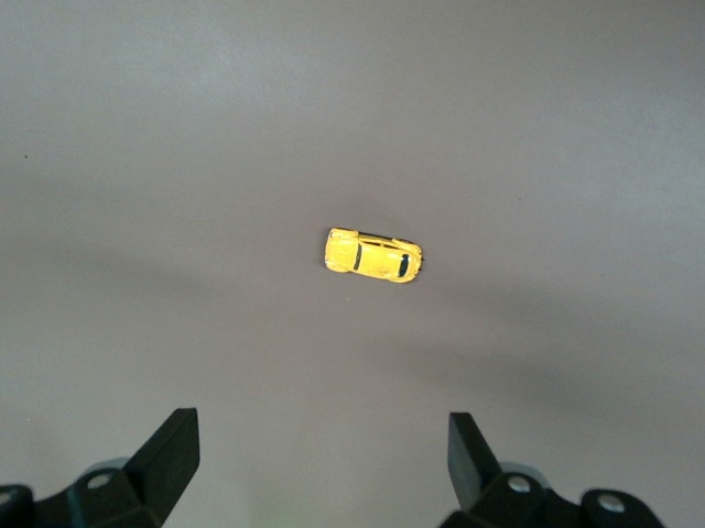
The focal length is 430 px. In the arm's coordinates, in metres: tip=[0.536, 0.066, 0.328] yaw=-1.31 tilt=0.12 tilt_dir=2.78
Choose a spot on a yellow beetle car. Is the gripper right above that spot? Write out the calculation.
Yellow beetle car: pixel (372, 254)
Where the gripper would land: (361, 263)
Offset right in the picture ≈ 0.013 m
Offset up in the picture ≈ 0.009 m
Picture right, in the arm's axes = (cos(yaw), sin(yaw)) = (cos(-1.31), sin(-1.31)) = (0.258, -0.966)
Picture up, in the arm's axes = (-sin(yaw), cos(yaw)) = (0.966, 0.258)
Move = offset right × picture right + offset up × picture up = 0.013 × (0.258, -0.966) + 0.009 × (0.966, 0.258) = (0.012, -0.010) m
New position = tip + move = (0.536, 0.066) + (0.012, -0.010) = (0.548, 0.056) m
Length of the move = √(0.012² + (-0.010)²) = 0.016 m
Lined up (within 0.02 m)? 0.016 < 0.02, so yes
